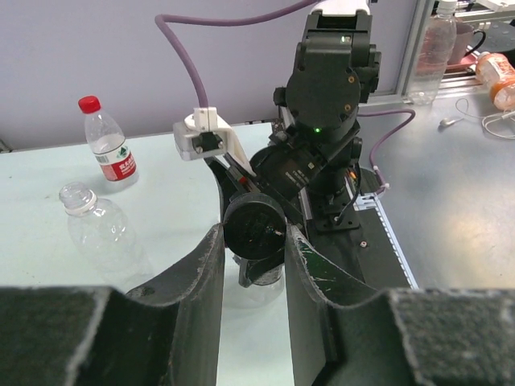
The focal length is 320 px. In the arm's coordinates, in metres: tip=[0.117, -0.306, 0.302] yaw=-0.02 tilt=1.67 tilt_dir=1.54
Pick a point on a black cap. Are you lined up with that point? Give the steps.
Black cap: pixel (253, 227)
Going straight down, the gripper lands at: (256, 232)
Gap right in the image: about -0.001 m
Gap up in the image: about -0.005 m
Image right, in the arm's axes = (cos(yaw), sin(yaw)) = (cos(-0.02), sin(-0.02)) = (1.000, -0.020)
Image up, in the arm's axes = (-sin(yaw), cos(yaw)) = (0.020, 1.000)
Move = gap right * image right + gap up * image up = -0.001 * (1.000, -0.020) + (-0.005) * (0.020, 1.000) = (-0.001, -0.005) m
Target = tip + move = (0.117, -0.306) + (-0.001, -0.005) = (0.116, -0.311) m
Distance to move = sqrt((-0.001)^2 + (-0.005)^2) = 0.005 m
Lined up (within 0.02 m)? 0.005 < 0.02, so yes
